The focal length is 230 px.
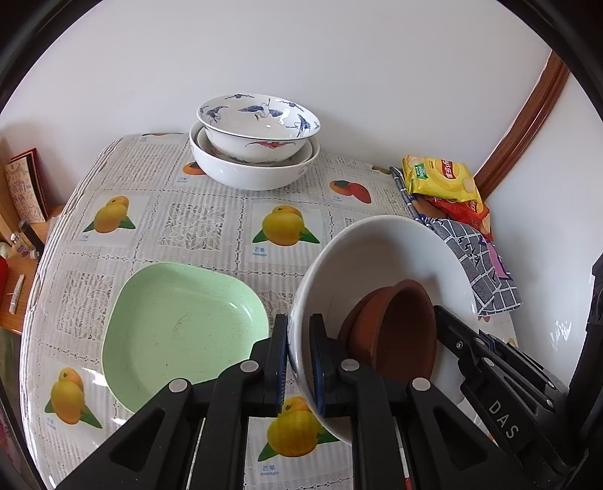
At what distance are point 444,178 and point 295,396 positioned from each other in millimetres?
481

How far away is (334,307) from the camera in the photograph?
0.407 feet

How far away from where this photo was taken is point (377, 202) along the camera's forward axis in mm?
404

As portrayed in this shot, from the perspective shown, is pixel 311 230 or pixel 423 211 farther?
pixel 423 211

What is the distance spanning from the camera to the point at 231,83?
1.019ft

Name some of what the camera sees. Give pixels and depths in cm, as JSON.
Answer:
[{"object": "green square plate", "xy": [180, 328], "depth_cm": 19.2}, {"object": "large white bowl", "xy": [380, 264], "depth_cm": 13.4}, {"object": "blue-patterned bowl", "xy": [259, 124], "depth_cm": 35.0}]

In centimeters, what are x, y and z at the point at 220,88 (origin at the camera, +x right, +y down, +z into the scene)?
(-13.9, -31.3, 31.3)

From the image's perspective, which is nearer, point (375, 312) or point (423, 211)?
point (375, 312)

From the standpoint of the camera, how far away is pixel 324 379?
0.072 metres

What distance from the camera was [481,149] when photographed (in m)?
0.458

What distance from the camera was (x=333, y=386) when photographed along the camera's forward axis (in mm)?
71

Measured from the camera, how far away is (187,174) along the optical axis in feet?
1.015

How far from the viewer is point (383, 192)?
1.408 feet

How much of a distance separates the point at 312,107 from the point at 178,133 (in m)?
0.266

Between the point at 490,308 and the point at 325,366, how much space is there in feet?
1.473

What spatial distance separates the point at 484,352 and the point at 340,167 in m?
0.422

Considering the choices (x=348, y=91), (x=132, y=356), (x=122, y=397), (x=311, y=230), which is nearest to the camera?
(x=122, y=397)

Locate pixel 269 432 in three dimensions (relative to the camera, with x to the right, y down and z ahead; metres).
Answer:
(-0.026, 0.158, 0.173)
